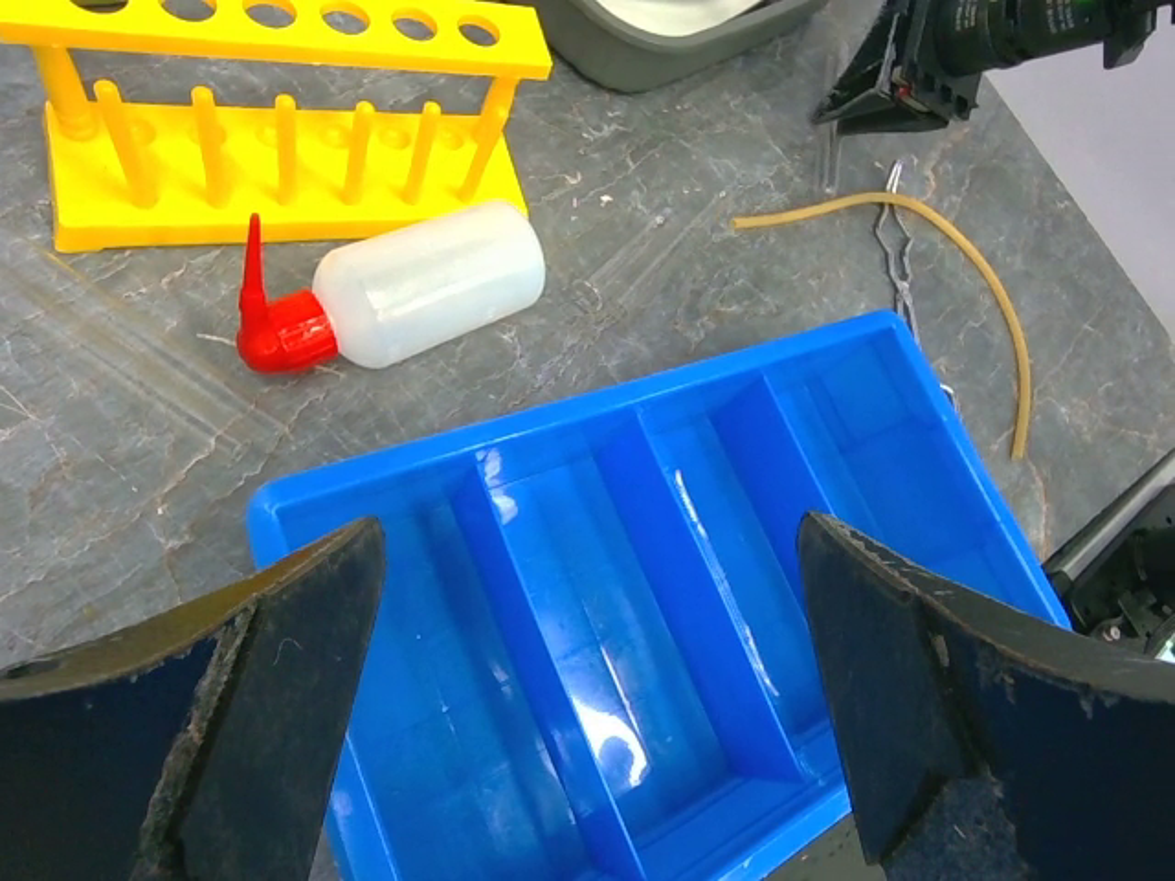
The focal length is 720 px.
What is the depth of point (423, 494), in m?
0.31
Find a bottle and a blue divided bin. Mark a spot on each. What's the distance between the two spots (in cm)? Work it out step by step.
Bottle: at (393, 294), depth ≈ 33.0 cm
Blue divided bin: at (553, 762), depth ≈ 32.2 cm
Difference across the image ≈ 22.4 cm
Depth difference = 33.0 − 32.2 = 0.8 cm
Distance = √(difference across the image² + depth difference²) = √(22.4² + 0.8²) = 22.4 cm
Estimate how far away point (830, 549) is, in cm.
12.8
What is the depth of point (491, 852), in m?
0.30
